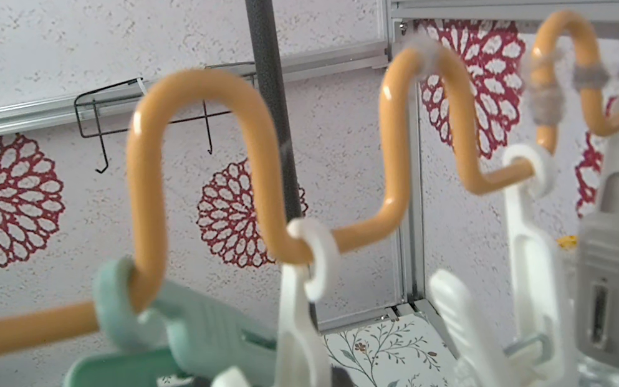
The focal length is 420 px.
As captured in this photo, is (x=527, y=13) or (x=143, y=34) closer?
(x=527, y=13)

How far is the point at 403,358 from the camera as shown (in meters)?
0.596

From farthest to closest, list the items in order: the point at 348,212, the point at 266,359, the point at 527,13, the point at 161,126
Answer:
1. the point at 348,212
2. the point at 527,13
3. the point at 266,359
4. the point at 161,126

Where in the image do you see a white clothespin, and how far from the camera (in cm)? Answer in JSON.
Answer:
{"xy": [293, 372], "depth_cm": 8.2}

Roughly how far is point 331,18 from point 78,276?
513mm

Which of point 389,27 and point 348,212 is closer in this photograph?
point 389,27

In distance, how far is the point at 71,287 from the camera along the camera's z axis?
2.021ft

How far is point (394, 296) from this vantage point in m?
0.747

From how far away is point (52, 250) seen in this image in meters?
0.590

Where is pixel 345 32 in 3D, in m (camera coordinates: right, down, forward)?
(0.047, -0.213, 0.578)

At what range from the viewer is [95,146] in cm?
55.1

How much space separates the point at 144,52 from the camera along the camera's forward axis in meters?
0.524

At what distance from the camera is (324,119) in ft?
2.022

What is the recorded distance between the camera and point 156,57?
52.9 cm

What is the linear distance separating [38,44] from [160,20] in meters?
0.156

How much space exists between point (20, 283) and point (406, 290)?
0.604 meters

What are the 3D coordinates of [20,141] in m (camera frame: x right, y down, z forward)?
(-0.392, -0.066, 0.525)

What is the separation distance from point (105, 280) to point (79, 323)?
1.0 cm
